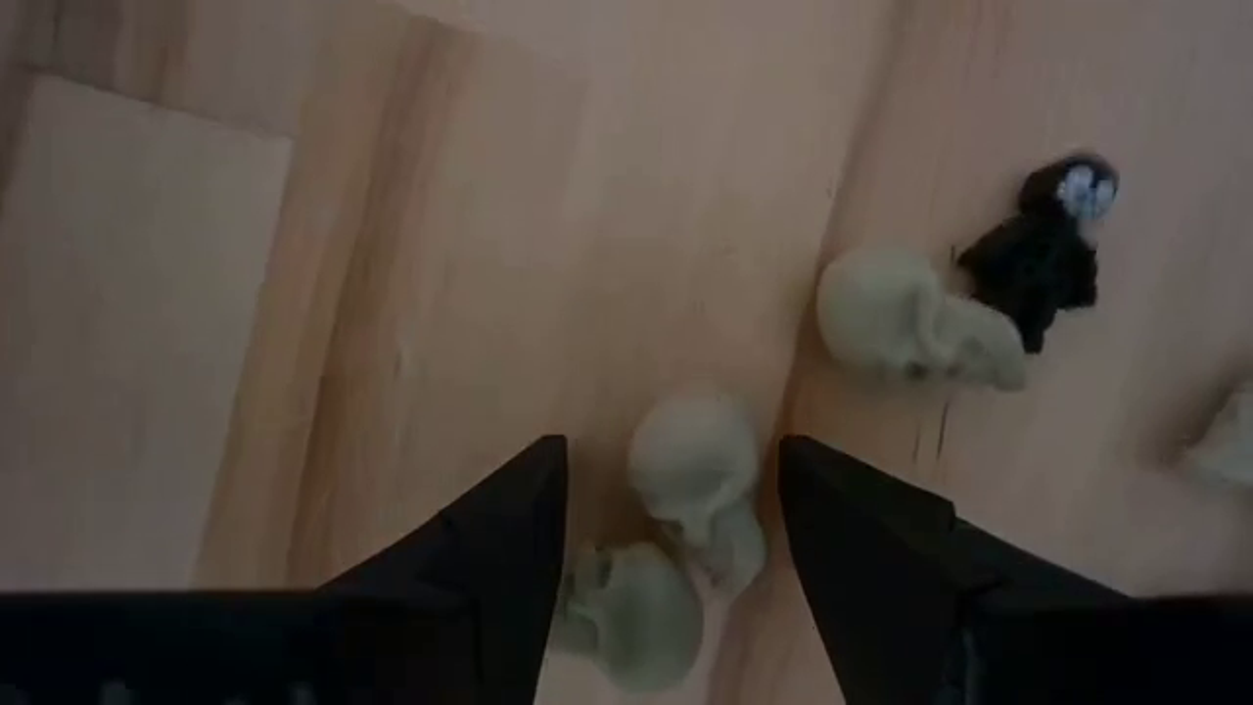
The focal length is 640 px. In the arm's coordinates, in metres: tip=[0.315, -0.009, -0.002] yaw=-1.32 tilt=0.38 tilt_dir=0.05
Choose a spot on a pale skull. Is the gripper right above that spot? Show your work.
Pale skull: at (697, 467)
Where the gripper would land: (690, 468)
Error right in the picture ≈ 0.000 m
Error up in the picture ≈ 0.002 m
Picture right, in the arm's axes = (cos(yaw), sin(yaw)) = (cos(-1.32), sin(-1.32)) = (0.248, -0.969)
Picture up, in the arm's axes = (-sin(yaw), cos(yaw)) = (0.969, 0.248)
Move = error right × picture right + error up × picture up = 0.000 × (0.248, -0.969) + 0.002 × (0.969, 0.248) = (0.002, 0.000) m
Goal = tip + move = (0.315, -0.009) + (0.002, 0.000) = (0.317, -0.009) m
Length of the move = √(0.002² + 0.000²) = 0.002 m
Lined up (within 0.02 m)? 0.002 < 0.02, so yes
